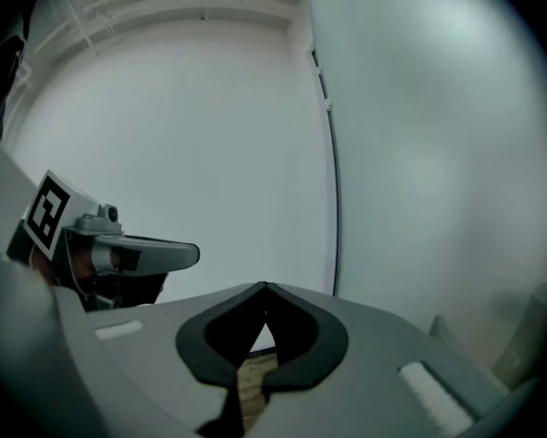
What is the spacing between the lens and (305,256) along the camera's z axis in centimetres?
69.4

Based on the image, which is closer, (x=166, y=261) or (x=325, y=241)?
(x=166, y=261)

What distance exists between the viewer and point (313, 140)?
0.692m

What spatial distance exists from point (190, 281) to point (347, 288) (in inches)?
30.82

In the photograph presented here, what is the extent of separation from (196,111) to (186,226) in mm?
622

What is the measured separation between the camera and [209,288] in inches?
24.27

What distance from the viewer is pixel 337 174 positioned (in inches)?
25.65

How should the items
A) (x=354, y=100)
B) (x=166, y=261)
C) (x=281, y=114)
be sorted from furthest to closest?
1. (x=281, y=114)
2. (x=354, y=100)
3. (x=166, y=261)

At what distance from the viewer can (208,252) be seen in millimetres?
613

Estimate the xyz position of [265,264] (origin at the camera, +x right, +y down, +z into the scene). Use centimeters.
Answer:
(-4.0, 22.1, 66.2)

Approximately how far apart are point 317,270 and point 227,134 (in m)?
0.846

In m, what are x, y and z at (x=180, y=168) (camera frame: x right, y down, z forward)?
(-0.453, -0.243, 0.577)

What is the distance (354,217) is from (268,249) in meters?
0.426

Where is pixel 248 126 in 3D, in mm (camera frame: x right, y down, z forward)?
(-126, -480, 637)

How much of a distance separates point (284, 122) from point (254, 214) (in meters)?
0.524

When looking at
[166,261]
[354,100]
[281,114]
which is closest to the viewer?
[166,261]

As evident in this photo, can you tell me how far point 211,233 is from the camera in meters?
0.613

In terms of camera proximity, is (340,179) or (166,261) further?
(340,179)

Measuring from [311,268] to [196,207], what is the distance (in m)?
0.643

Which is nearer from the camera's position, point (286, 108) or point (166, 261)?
point (166, 261)

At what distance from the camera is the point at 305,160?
0.691 metres

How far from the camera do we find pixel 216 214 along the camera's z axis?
616 millimetres

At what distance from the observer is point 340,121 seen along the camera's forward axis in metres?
0.602
